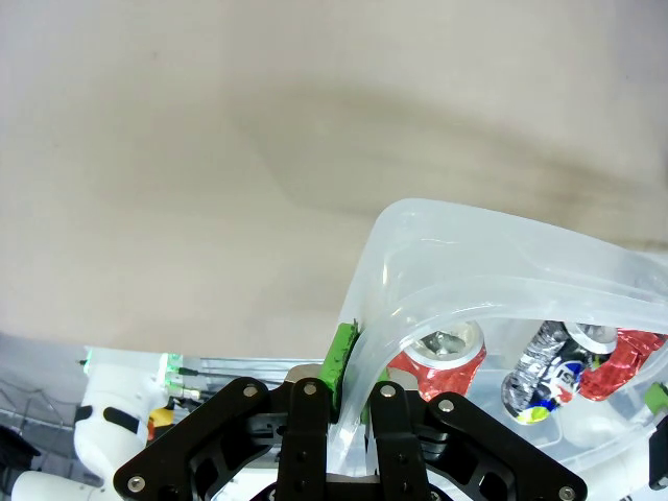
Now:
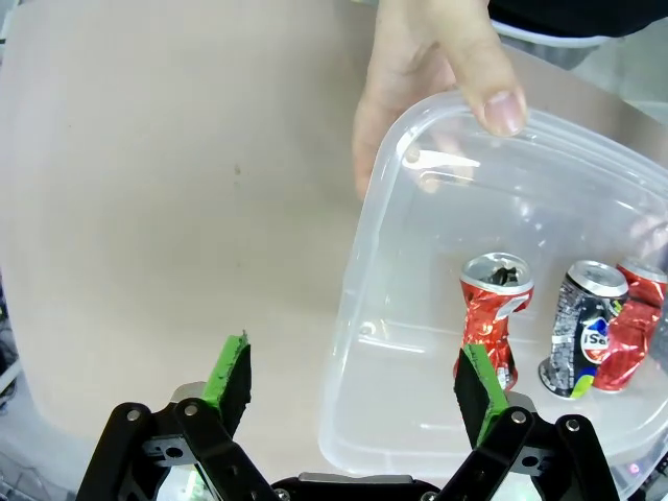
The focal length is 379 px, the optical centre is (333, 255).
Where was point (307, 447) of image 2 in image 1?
[276, 302]
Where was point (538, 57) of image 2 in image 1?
out of view
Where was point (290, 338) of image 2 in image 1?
[231, 147]
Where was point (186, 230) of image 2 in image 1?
[85, 27]
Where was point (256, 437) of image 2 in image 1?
[211, 296]
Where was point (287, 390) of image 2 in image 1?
[238, 224]
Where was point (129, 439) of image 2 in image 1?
on the gripper
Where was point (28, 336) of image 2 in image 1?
out of view
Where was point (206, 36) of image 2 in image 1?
out of view
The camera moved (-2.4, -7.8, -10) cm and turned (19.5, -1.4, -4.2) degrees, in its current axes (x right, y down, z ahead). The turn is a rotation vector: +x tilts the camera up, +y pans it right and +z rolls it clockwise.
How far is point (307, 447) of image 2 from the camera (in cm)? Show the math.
Same point in image 1: (276, 302)
Lens distortion: too large to triangulate
Depth ≈ 44.5 cm
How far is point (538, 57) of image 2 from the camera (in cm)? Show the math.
Same point in image 1: out of view, so can't triangulate
Depth ≈ 30.2 cm
